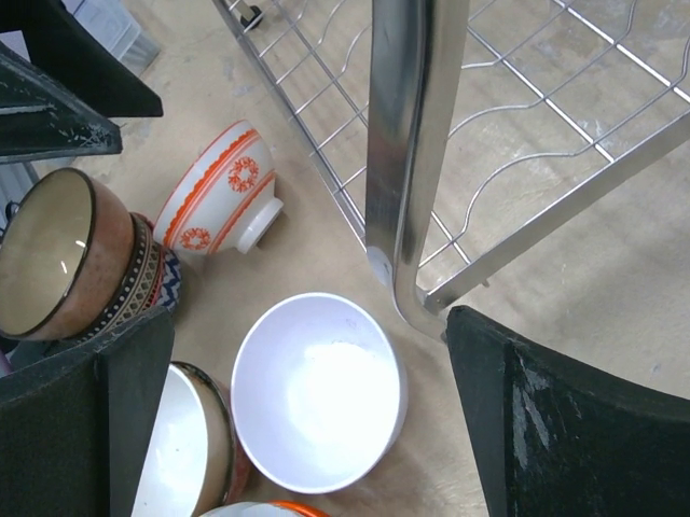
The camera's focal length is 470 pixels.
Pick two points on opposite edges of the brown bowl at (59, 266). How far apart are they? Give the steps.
Physical size ≈ 12.2 cm
Edges: (17, 337), (104, 187)
Apparent size = √((104 - 17)² + (337 - 187)²) = 173 px
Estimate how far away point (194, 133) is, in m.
0.47
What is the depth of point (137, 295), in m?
0.34
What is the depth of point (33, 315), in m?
0.35
